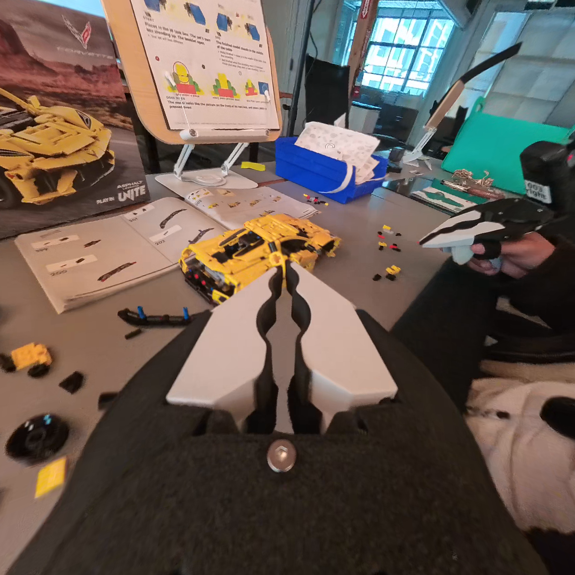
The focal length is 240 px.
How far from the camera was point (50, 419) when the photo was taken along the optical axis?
0.607ft

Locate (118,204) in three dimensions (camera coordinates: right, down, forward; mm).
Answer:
(-320, -157, 457)

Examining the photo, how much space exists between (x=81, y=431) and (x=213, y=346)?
0.206m

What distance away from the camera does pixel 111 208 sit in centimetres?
44.9

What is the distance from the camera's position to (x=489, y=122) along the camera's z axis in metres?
1.096

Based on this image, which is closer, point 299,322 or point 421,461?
point 421,461

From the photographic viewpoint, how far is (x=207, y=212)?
479 millimetres

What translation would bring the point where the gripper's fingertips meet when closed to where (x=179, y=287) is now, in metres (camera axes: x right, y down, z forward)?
(-0.149, 0.015, 0.179)

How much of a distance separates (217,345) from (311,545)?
0.177ft

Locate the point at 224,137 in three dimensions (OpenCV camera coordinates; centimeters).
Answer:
(-13.0, -31.2, 50.0)

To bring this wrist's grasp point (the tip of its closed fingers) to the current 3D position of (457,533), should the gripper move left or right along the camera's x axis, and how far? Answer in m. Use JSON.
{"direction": "right", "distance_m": 0.028}

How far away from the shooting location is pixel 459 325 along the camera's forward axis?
32.9cm

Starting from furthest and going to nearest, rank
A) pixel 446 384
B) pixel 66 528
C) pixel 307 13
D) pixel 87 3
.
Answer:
pixel 307 13 → pixel 87 3 → pixel 446 384 → pixel 66 528

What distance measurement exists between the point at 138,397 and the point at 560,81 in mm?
7859

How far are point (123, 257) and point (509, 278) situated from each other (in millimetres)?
606

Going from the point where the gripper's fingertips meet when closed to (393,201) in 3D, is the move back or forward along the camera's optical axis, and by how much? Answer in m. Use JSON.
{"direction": "forward", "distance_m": 0.603}

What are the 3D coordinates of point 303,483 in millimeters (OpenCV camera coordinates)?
(3, 37, 46)

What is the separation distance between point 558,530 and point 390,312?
23.5 centimetres

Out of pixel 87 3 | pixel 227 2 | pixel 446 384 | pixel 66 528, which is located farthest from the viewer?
pixel 227 2

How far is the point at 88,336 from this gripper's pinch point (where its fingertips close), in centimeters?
24.6

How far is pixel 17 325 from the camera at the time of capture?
0.254 m

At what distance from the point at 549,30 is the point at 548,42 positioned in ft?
0.516

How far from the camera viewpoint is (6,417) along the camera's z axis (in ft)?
0.635

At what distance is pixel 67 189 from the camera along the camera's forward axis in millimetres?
384

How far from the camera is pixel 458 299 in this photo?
0.374 meters

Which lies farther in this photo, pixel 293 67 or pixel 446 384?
pixel 293 67

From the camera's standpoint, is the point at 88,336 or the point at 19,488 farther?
the point at 88,336
